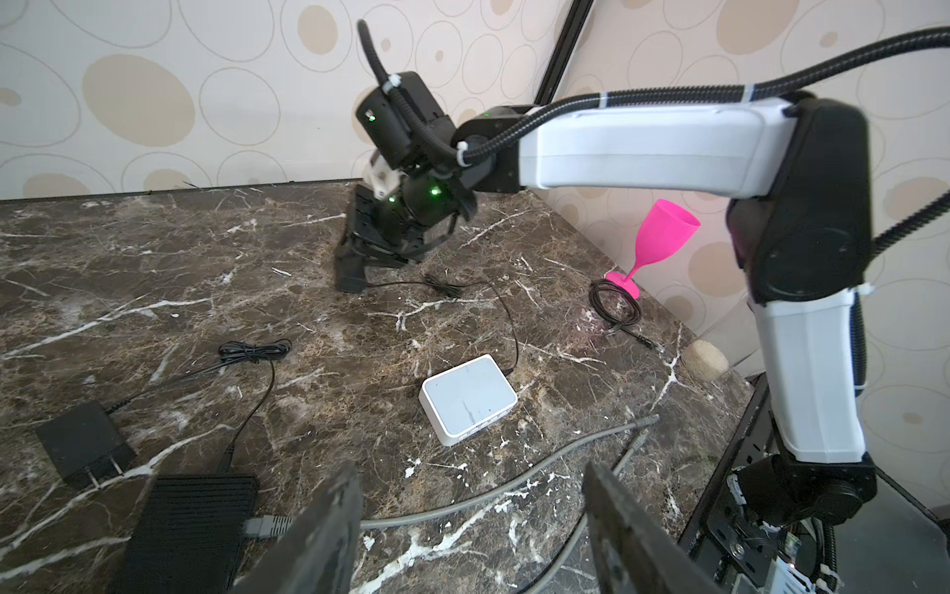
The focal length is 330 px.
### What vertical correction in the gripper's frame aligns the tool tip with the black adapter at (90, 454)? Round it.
Down by 5 in.

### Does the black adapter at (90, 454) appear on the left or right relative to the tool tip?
Left.

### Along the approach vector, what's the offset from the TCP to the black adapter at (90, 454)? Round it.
5 in.

